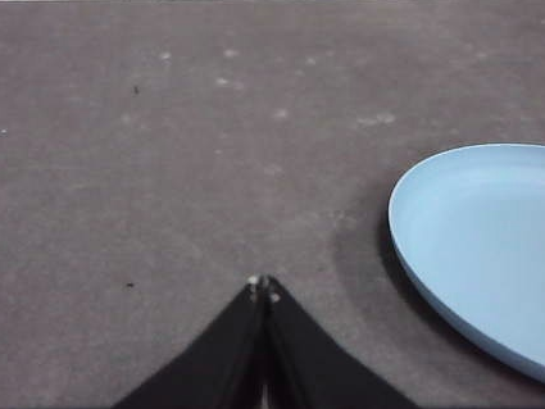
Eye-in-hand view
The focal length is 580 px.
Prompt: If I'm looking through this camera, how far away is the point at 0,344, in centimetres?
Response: 26.5 centimetres.

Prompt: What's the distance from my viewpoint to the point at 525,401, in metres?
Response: 0.256 metres.

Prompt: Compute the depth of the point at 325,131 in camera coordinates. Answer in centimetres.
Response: 45.0 centimetres.

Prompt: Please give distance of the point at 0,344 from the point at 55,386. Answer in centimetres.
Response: 3.8 centimetres.

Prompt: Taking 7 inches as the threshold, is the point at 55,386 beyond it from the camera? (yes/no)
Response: Yes.

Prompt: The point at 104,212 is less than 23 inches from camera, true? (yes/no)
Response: Yes.

